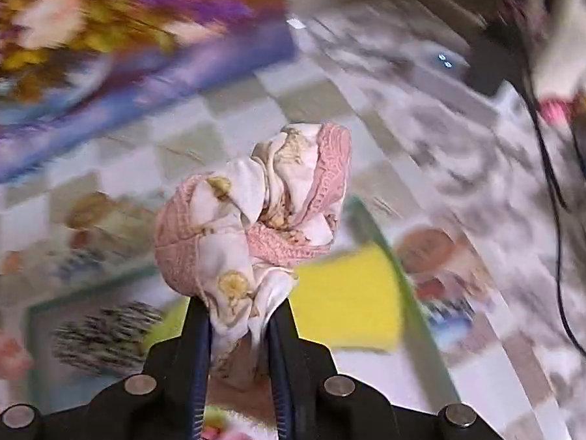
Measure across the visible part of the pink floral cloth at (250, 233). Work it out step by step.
True size ≈ 4.4 cm
Edge pixels: (176, 190), (299, 262)
Size in pixels = √((299 − 176)² + (262 − 190)²) = 143 px
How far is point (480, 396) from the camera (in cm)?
21.8
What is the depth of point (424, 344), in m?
0.236
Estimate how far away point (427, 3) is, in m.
0.469
